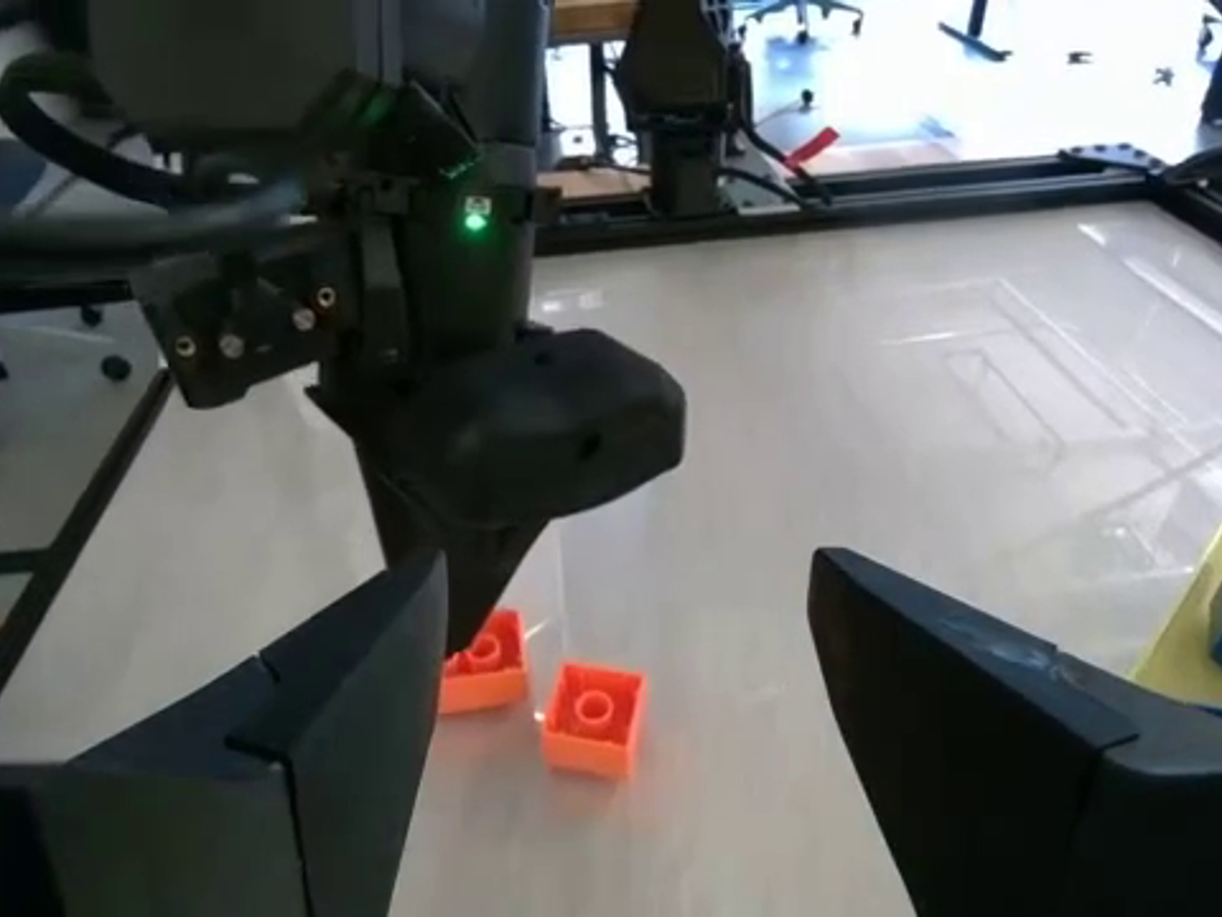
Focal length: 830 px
Can the hand, opened 8 centimetres, get around the orange block at pixel (594,711)? Answer yes or no.
yes
